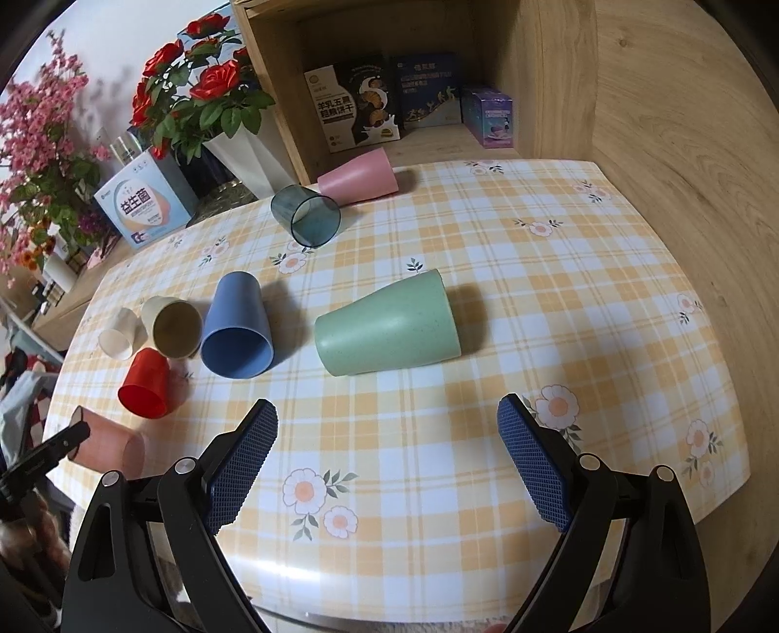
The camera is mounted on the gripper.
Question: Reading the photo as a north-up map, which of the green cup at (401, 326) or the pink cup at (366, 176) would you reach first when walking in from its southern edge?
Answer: the green cup

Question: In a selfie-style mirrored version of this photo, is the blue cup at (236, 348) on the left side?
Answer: no

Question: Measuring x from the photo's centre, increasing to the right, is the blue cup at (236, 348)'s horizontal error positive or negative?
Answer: negative

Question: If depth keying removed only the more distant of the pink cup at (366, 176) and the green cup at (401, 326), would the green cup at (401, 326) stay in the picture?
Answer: yes

